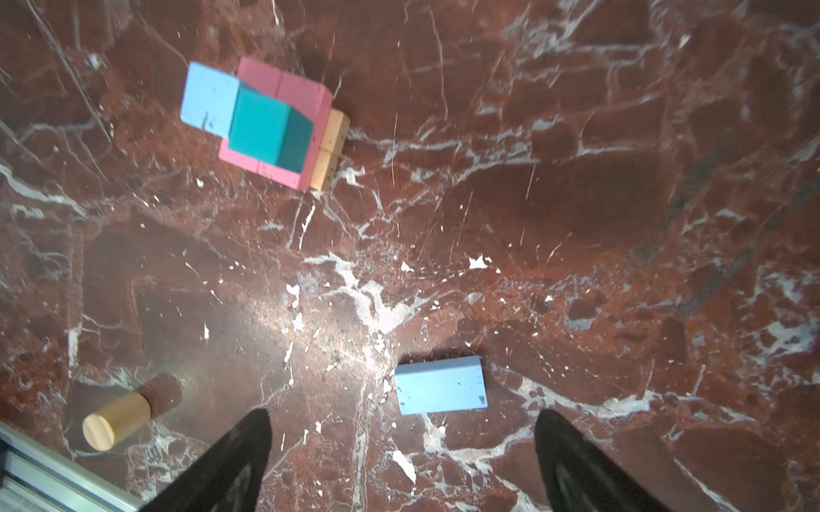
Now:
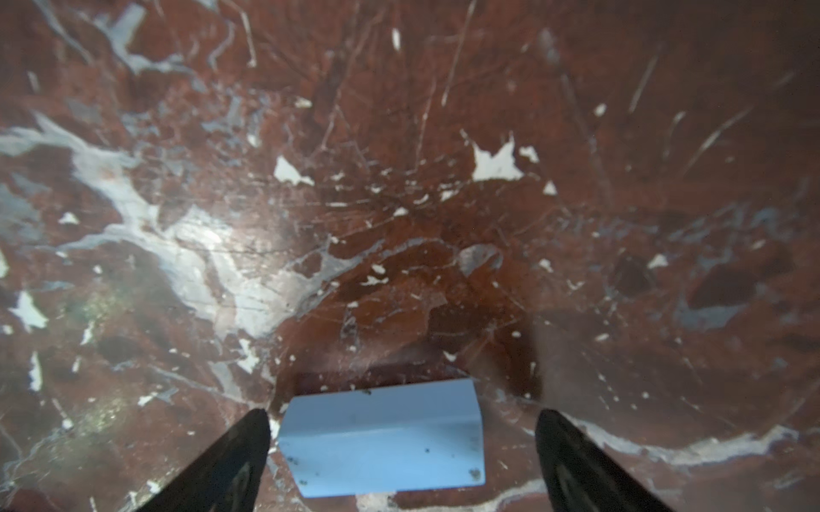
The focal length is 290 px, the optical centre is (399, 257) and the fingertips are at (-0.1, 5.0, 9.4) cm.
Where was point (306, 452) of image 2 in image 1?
[404, 383]
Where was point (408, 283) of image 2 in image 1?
[448, 308]
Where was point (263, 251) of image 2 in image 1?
[393, 295]
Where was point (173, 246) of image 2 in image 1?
[360, 294]
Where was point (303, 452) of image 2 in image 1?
[403, 383]
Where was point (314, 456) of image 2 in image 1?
[407, 386]
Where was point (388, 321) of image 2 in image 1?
[440, 326]
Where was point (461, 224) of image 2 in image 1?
[467, 284]
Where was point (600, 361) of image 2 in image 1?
[538, 347]
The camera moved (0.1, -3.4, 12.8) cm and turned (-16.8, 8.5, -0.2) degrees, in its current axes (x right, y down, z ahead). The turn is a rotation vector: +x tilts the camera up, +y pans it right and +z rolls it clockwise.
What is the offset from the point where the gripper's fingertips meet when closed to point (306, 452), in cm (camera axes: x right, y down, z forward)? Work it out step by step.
Same point in image 1: (404, 383)
Lens distortion: small
Corrected for the turn = (404, 383) rotated by (16.8, -8.5, 0.2) degrees = (361, 291)
Disparity in y = 291 - 452 = -161 px
Pixels from centre = 291 - 257 = 34 px
Depth = (focal length * move down - pixels from centre * move ahead) / disparity = (290 * (-3.4) - 34 * 12.8) / (-161) = (-986 - 435.2) / (-161) = -1421.2 / (-161) = 8.8 cm
Right of the camera ≈ -2.8 cm
Down from the camera ≈ 5.6 cm
Offset = (right, down, depth) - fingertips = (-2.8, 5.6, 8.8) - (-0.1, 5.0, 9.4) = (-2.7, 0.6, -0.6) cm
Between the fingers? maybe
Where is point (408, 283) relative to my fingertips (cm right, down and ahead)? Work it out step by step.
Same point in image 1: (448, 308)
Lens distortion: small, but non-square pixels can throw off triangulation
Estimated depth ≈ 8.1 cm
Right of the camera = (x - centre x) * depth / focal length = (408 - 399) * 8.1 / 290 = 0.3 cm
Down from the camera = (y - centre y) * depth / focal length = (283 - 257) * 8.1 / 290 = 0.7 cm
Offset = (right, down, depth) - fingertips = (0.3, 0.7, 8.1) - (-0.1, 5.0, 9.4) = (0.4, -4.3, -1.3) cm
Between the fingers? no
